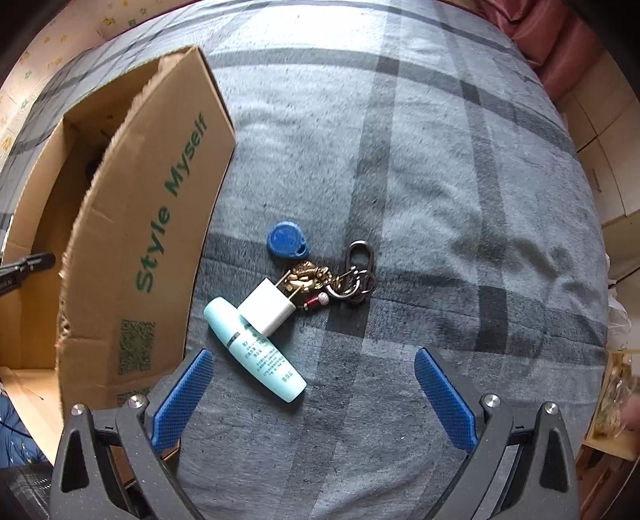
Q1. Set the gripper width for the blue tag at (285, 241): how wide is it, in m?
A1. 0.029 m

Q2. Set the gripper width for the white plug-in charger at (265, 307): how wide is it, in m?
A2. 0.029 m

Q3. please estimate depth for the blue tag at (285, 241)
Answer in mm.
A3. 177 mm

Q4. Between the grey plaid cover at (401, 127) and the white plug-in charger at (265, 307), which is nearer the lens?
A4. the white plug-in charger

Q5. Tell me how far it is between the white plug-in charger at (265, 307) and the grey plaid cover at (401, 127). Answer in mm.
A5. 205 mm

